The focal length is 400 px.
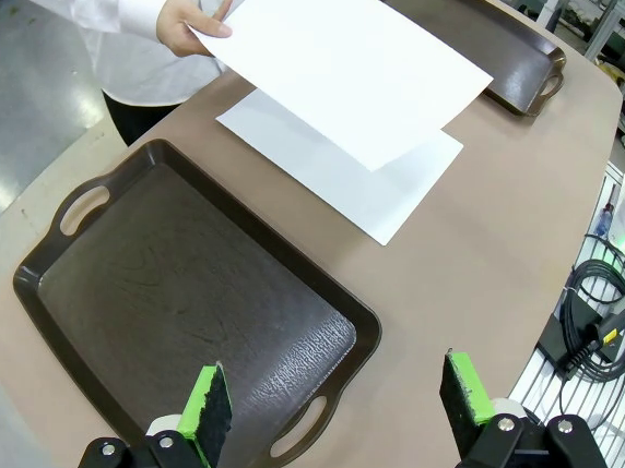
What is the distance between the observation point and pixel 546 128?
0.586 metres

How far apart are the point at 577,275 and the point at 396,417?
0.475 metres

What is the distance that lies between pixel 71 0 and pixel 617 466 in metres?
1.199

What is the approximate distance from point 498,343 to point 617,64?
2.300m

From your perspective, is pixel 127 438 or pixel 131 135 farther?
pixel 131 135

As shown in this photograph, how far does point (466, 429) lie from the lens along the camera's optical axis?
103mm

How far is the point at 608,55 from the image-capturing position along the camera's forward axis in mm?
1739

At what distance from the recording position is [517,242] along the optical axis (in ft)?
1.618

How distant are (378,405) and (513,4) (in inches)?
93.00

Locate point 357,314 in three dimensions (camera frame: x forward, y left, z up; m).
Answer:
(0.425, -0.050, -0.089)

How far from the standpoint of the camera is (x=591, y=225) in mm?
666

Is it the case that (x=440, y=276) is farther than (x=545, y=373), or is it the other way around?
(x=545, y=373)

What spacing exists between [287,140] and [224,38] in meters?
0.171

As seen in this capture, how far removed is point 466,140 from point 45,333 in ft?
2.072

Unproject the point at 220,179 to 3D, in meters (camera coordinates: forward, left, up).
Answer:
(0.503, 0.120, 0.072)

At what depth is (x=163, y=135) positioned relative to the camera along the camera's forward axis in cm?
52.9

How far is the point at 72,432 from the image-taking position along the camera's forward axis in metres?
0.362

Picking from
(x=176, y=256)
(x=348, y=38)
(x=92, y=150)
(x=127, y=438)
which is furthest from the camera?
(x=92, y=150)

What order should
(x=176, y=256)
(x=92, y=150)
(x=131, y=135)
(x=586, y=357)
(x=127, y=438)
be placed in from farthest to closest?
1. (x=92, y=150)
2. (x=131, y=135)
3. (x=586, y=357)
4. (x=176, y=256)
5. (x=127, y=438)

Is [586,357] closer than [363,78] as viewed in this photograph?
No

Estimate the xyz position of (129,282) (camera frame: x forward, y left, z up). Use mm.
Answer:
(438, 220, -57)

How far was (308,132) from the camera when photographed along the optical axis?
1.777 feet

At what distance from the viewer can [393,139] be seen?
38.7cm
